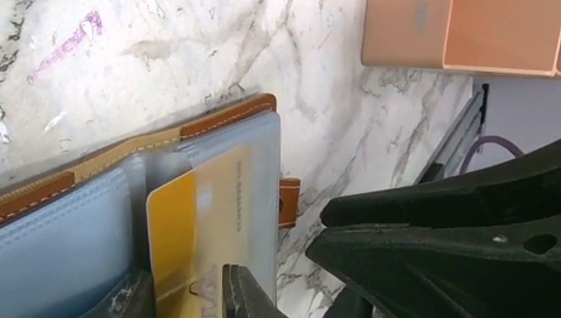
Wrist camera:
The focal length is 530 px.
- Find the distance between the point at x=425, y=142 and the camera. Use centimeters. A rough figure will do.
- About 47 cm
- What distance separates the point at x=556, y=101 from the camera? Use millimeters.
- About 661 mm
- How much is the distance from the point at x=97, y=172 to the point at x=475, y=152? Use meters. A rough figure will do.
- About 0.66 m
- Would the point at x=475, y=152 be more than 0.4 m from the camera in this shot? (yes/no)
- Yes
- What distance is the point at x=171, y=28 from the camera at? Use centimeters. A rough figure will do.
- About 15 cm
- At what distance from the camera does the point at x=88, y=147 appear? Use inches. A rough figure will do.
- About 5 in
